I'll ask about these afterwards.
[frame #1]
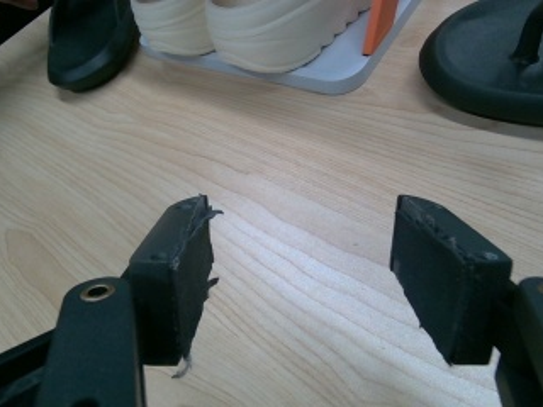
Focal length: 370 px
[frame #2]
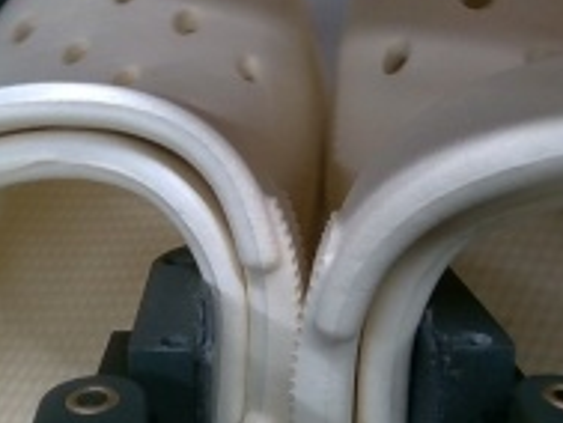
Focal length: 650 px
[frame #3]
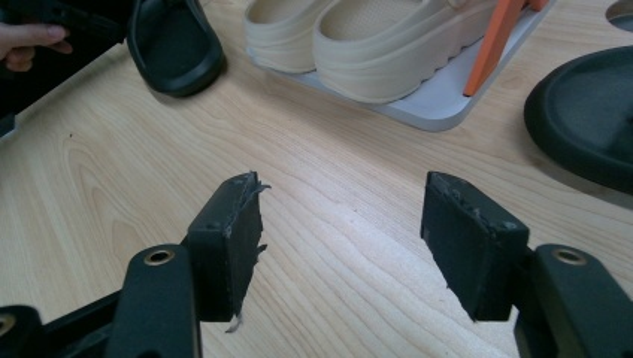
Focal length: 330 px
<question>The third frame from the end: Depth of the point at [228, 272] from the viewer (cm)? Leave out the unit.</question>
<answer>20.9</answer>
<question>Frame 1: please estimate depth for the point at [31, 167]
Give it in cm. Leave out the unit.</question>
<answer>31.8</answer>
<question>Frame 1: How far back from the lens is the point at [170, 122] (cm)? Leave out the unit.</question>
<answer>29.8</answer>
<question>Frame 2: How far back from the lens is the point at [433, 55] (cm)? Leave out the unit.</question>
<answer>12.9</answer>
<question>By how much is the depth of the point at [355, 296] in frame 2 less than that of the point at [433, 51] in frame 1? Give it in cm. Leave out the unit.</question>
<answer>15.1</answer>
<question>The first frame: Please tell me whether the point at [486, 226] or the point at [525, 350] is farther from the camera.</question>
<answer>point at [486, 226]</answer>
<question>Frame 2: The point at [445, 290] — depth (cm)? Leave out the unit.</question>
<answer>8.7</answer>
